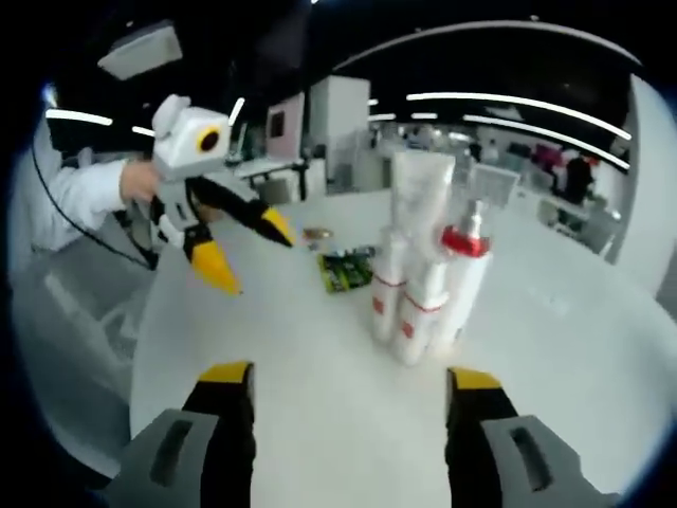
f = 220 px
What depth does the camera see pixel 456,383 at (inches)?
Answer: Estimated at 3.3 in.
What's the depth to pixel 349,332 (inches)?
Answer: Roughly 9.6 in.
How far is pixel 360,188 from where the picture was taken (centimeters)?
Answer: It's 364.8 cm away.
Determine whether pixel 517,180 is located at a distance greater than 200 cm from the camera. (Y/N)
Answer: N
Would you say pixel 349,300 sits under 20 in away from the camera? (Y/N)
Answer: Y
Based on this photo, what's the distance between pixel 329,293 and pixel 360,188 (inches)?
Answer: Best guess: 141.7 in.
